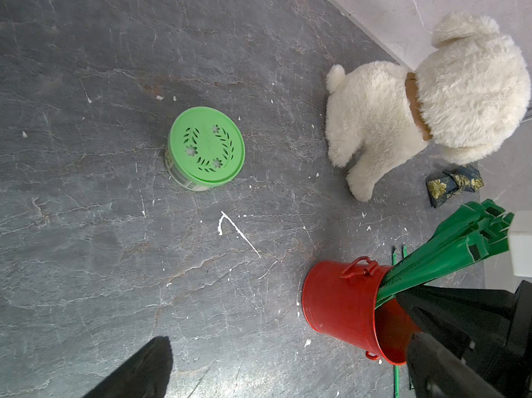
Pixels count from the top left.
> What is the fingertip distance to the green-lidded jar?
18.1 centimetres
